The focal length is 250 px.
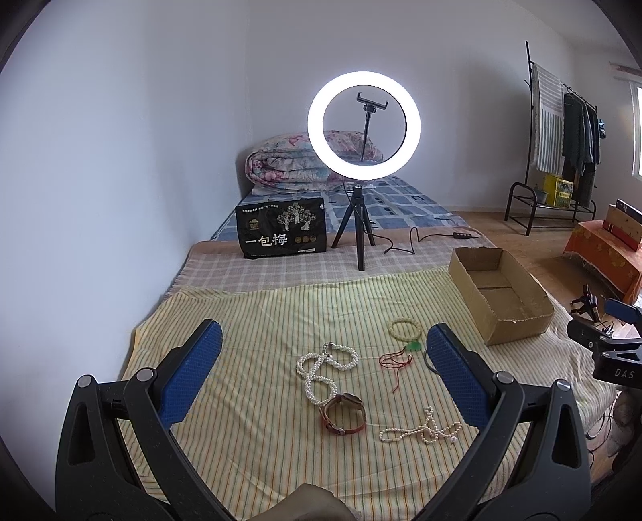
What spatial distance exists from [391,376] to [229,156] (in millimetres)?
1130

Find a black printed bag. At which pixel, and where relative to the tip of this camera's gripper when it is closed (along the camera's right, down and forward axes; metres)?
[281,233], offset (-0.106, -0.087, 0.511)

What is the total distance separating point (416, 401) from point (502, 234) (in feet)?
5.854

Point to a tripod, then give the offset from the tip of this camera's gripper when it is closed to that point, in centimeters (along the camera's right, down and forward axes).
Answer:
(359, 217), offset (9.1, -12.2, 46.5)

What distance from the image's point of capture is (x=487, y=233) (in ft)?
5.039

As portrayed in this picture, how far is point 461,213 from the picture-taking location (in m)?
1.902

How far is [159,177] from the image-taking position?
0.506 m

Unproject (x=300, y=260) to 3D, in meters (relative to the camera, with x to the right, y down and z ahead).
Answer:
(-0.056, 0.019, 0.641)

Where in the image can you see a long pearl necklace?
[311, 371]

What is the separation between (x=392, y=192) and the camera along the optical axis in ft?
4.296

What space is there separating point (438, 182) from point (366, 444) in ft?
6.566

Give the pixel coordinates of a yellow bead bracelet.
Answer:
[404,327]

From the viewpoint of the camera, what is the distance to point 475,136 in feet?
5.307

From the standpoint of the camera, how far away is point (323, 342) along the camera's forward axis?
1.300 feet

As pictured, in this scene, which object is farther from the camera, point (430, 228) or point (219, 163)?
point (219, 163)

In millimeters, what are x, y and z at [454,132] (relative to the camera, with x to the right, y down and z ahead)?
(1064, -967, 1613)

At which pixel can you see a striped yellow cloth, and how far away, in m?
(261, 321), 0.442 m

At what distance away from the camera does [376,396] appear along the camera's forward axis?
0.983 feet

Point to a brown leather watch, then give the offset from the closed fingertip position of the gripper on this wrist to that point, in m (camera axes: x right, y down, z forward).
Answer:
[343,413], offset (0.029, 0.180, 0.149)

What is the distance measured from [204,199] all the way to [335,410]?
31.01 inches

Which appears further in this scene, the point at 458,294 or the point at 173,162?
the point at 173,162

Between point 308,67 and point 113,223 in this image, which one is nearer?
point 113,223

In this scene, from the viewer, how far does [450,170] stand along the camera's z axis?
1.771 metres
